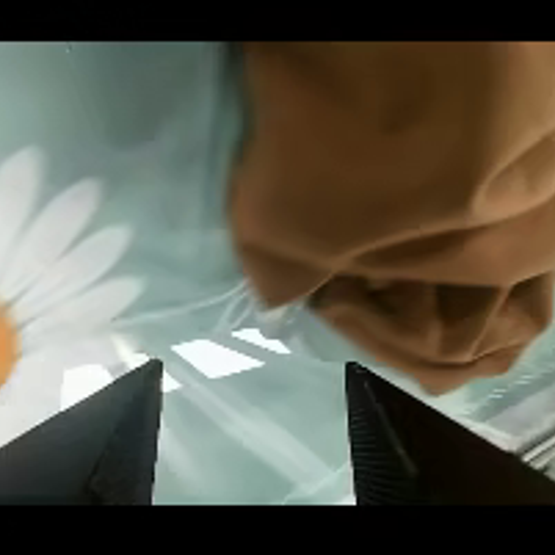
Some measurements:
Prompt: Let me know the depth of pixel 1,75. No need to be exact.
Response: about 18 cm

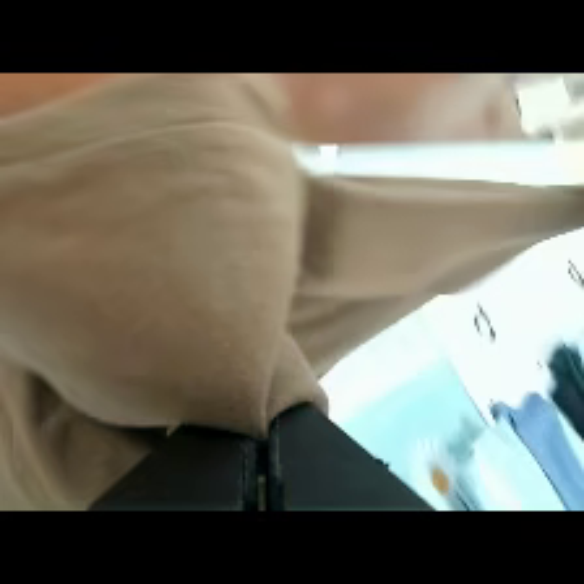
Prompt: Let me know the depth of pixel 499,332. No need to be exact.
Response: about 112 cm

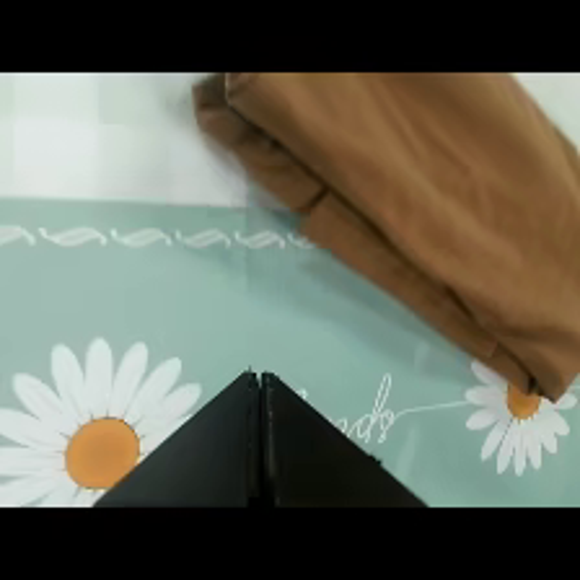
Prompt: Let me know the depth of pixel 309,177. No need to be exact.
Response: about 35 cm

